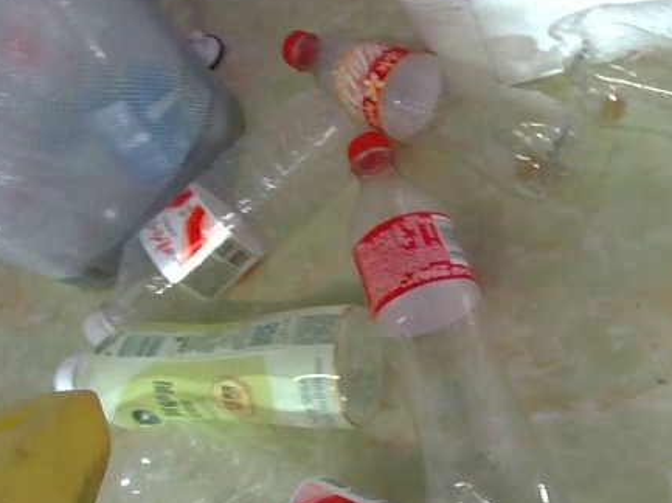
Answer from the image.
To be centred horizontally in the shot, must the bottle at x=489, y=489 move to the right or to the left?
left
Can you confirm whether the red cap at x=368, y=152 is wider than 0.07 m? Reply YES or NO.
NO
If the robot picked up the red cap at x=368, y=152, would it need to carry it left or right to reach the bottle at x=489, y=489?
right
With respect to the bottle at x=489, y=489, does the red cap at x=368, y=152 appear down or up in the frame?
up
